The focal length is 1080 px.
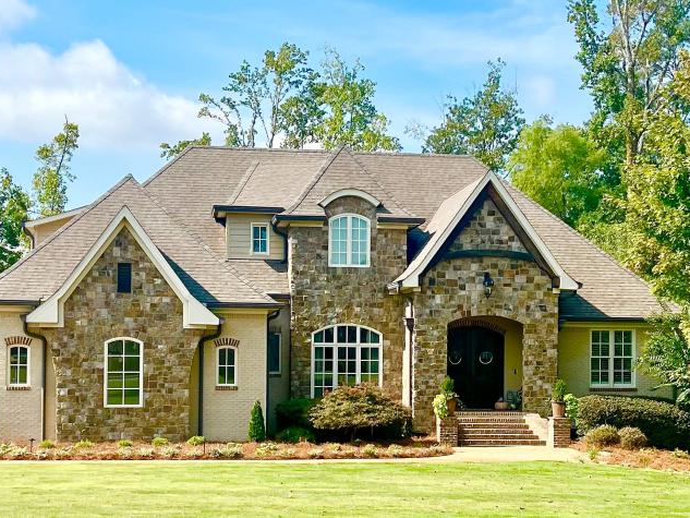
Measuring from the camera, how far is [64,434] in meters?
26.4

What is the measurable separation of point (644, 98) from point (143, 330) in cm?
3383

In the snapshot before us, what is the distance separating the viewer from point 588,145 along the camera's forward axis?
5472 cm

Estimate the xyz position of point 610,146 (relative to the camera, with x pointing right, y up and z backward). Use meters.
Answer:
(13.65, 5.76, -55.69)

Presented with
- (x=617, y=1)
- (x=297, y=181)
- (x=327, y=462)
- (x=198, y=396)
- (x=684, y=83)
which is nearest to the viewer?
(x=684, y=83)

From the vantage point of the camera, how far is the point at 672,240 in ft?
59.6

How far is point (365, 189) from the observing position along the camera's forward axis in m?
30.9

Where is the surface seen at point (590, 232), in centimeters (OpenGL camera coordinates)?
(1105, 118, -4890)

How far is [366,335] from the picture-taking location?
30.7 metres

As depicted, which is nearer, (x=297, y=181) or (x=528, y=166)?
(x=297, y=181)

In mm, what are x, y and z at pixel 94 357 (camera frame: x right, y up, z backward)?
(-6186, -2420, -26734)

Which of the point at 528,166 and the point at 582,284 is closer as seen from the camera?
the point at 582,284

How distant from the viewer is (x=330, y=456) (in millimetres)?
24749

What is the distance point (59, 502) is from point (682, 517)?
937cm

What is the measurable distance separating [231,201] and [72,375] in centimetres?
867

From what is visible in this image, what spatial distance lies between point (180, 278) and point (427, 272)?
6.55m

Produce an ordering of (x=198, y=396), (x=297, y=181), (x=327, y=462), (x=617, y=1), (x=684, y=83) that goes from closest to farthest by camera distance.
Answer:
(x=684, y=83)
(x=327, y=462)
(x=198, y=396)
(x=297, y=181)
(x=617, y=1)

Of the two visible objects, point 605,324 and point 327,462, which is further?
point 605,324

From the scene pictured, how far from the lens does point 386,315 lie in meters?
30.6

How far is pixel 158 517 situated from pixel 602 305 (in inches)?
762

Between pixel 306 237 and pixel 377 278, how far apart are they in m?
2.31

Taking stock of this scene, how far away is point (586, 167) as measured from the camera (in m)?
55.0

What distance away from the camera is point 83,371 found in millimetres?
26656
